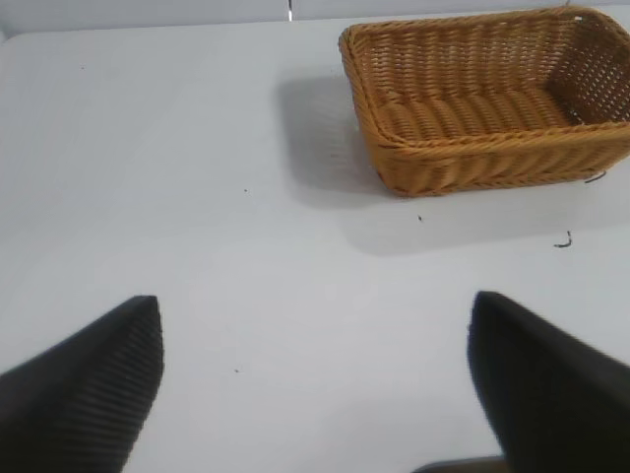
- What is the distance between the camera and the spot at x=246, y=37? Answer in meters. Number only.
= 0.584
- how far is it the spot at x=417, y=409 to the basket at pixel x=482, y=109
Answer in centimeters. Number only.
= 30.0
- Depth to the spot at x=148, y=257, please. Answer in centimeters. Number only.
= 39.1
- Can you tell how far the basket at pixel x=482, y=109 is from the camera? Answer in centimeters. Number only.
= 49.7
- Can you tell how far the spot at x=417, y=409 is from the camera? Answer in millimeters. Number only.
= 330
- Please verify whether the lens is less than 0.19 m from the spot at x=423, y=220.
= No.
